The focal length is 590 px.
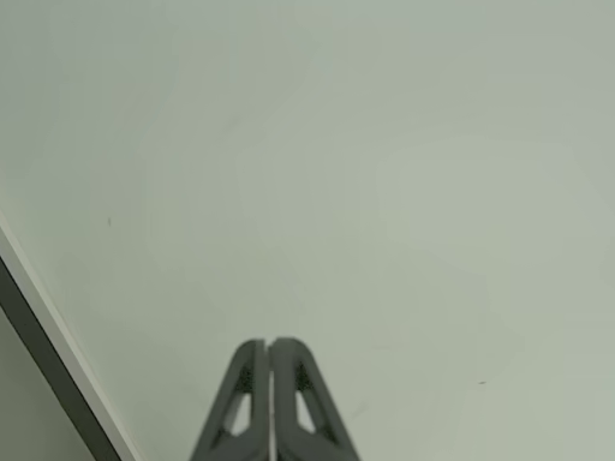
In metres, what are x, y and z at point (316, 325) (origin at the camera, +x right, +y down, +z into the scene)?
(0.011, 0.121, 0.736)

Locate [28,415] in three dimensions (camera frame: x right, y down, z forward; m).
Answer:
(-0.377, 0.248, 0.735)

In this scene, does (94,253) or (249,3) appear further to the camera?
(94,253)

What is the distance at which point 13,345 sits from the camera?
29.41 inches

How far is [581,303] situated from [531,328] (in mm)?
63

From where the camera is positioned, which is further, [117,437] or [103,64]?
[117,437]

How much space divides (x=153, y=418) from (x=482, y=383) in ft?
1.53

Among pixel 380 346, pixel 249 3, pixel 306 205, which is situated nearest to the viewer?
pixel 249 3

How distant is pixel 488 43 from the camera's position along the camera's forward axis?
1.939ft

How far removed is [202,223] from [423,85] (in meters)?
0.28

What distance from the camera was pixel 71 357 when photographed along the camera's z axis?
766 mm

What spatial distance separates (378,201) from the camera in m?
0.66

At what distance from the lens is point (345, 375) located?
0.77 m

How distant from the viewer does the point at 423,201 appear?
0.66 metres

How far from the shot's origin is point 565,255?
68.5 centimetres

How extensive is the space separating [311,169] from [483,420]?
1.408 ft

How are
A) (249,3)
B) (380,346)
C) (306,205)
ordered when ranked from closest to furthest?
(249,3) < (306,205) < (380,346)

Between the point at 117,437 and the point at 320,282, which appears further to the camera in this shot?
the point at 117,437

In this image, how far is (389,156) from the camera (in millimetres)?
640

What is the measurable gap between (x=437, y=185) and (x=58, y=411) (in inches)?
23.98

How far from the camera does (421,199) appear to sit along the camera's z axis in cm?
66.1

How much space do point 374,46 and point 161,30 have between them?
20.6cm

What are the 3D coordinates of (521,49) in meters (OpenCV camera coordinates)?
(0.199, -0.167, 0.593)
